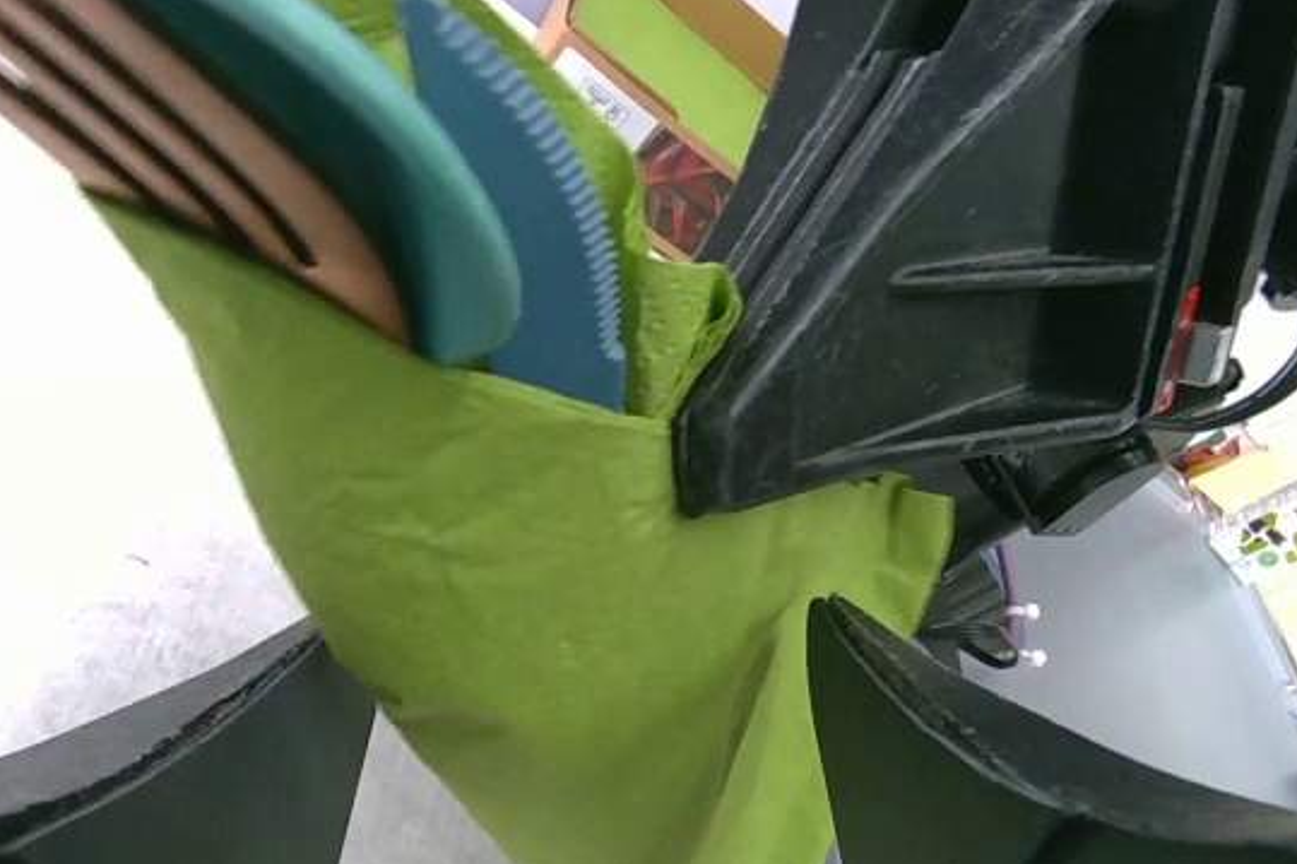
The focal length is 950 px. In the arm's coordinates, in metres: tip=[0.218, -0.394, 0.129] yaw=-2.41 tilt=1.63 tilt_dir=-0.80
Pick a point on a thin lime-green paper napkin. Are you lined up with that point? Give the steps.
Thin lime-green paper napkin: pixel (581, 651)
Where the gripper would land if lowered straight down: (596, 612)
Error right in the image ≈ -0.015 m
Error up in the image ≈ -0.024 m
Image right, in the arm's axes = (cos(yaw), sin(yaw)) = (cos(-2.41), sin(-2.41)) = (-0.744, -0.668)
Image up, in the arm's axes = (-sin(yaw), cos(yaw)) = (0.668, -0.744)
Move = error right × image right + error up × image up = -0.015 × (-0.744, -0.668) + (-0.024) × (0.668, -0.744) = (-0.005, 0.028) m
Goal = tip + move = (0.218, -0.394) + (-0.005, 0.028) = (0.213, -0.366) m
Length of the move = √((-0.005)² + 0.028²) = 0.028 m
Lined up (within 0.02 m)? 0.028 ≥ 0.02, so no
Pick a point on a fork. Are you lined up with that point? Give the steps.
Fork: pixel (3, 18)
Where the gripper would land if lowered straight down: (596, 612)
Error right in the image ≈ -0.086 m
Error up in the image ≈ -0.026 m (as if seen from straight overhead; perspective puts the point's pixel above the landing spot)
Image right, in the arm's axes = (cos(yaw), sin(yaw)) = (cos(-2.41), sin(-2.41)) = (-0.744, -0.668)
Image up, in the arm's axes = (-sin(yaw), cos(yaw)) = (0.668, -0.744)
Move = error right × image right + error up × image up = -0.086 × (-0.744, -0.668) + (-0.026) × (0.668, -0.744) = (0.047, 0.077) m
Goal = tip + move = (0.218, -0.394) + (0.047, 0.077) = (0.265, -0.317) m
Length of the move = √(0.047² + 0.077²) = 0.090 m
Lined up (within 0.02 m)? 0.090 ≥ 0.02, so no
